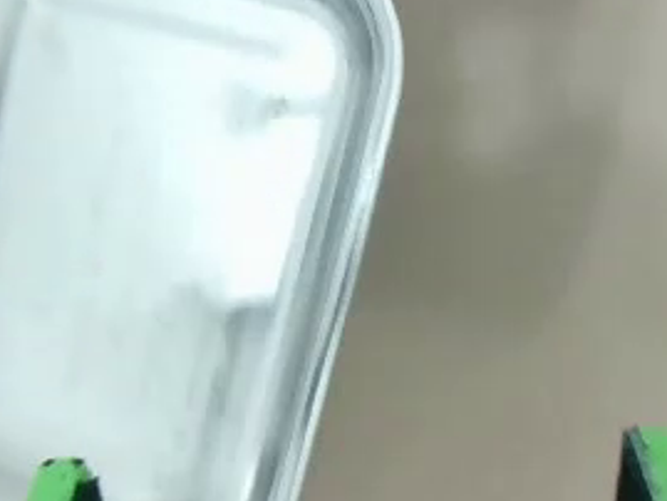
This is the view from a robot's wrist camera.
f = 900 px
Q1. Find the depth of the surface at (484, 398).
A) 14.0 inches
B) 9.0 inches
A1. B

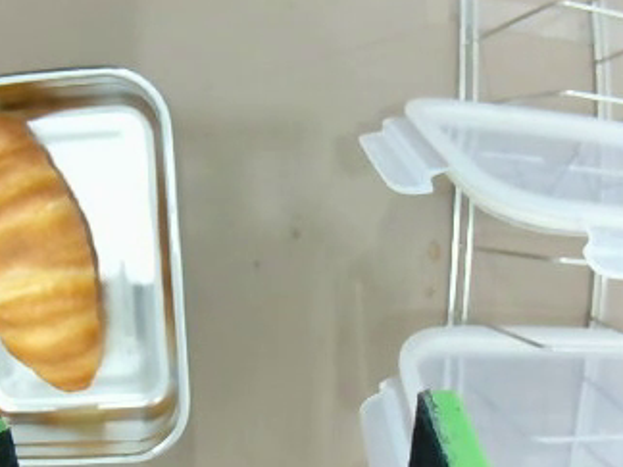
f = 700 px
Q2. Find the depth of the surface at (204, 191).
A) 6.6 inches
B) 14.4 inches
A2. B

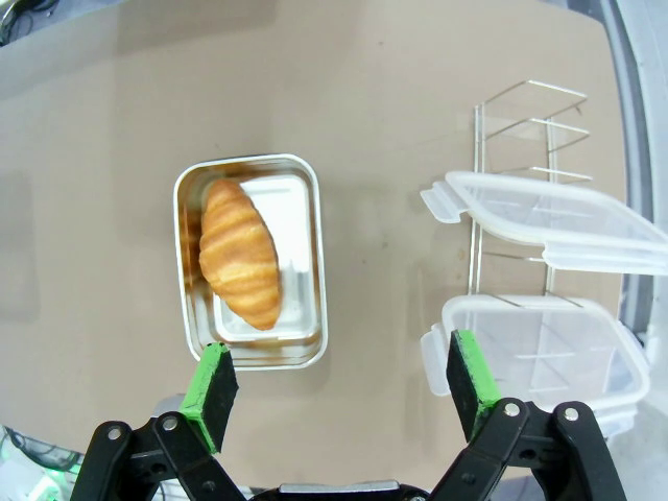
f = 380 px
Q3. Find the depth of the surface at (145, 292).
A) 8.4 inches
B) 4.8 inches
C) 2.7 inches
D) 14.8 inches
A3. D

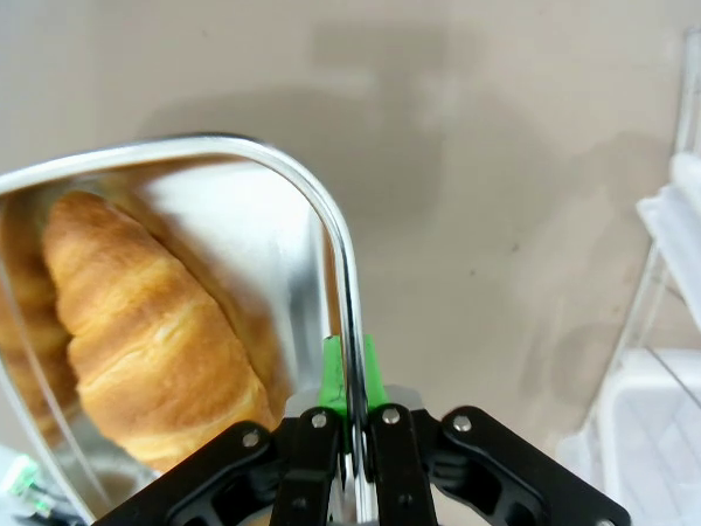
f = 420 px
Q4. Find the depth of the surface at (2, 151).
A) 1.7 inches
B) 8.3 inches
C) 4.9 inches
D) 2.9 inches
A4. B

